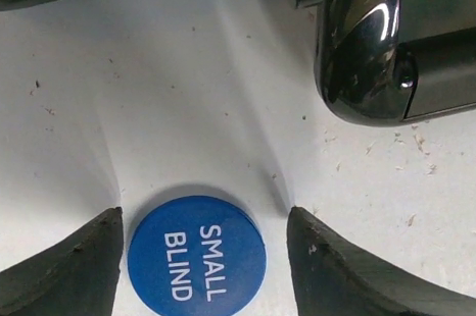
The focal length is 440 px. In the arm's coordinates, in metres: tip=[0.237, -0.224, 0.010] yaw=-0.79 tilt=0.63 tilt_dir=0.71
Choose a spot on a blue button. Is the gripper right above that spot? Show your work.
Blue button: pixel (197, 249)
Going straight down, the gripper lands at: (203, 219)
Error right in the picture ≈ -0.002 m
Error up in the picture ≈ -0.011 m
Picture right, in the arm's axes = (cos(yaw), sin(yaw)) = (cos(-0.79), sin(-0.79)) = (0.704, -0.710)
Picture up, in the arm's axes = (-sin(yaw), cos(yaw)) = (0.710, 0.704)
Move = error right × picture right + error up × picture up = -0.002 × (0.704, -0.710) + (-0.011) × (0.710, 0.704) = (-0.009, -0.006) m
Goal = tip + move = (0.237, -0.224) + (-0.009, -0.006) = (0.228, -0.230) m
Length of the move = √((-0.009)² + (-0.006)²) = 0.011 m
Lined up (within 0.02 m)? 0.011 < 0.02, so yes
